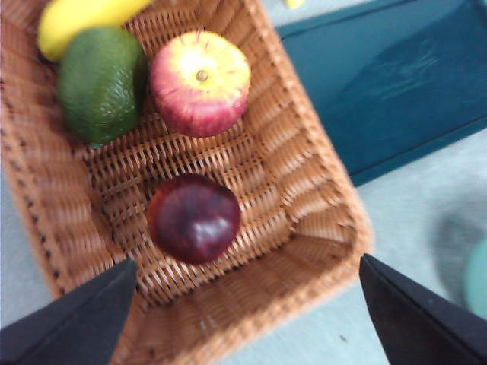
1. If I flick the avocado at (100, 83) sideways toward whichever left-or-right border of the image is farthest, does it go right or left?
Right.
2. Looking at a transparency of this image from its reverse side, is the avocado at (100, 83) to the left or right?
Right.
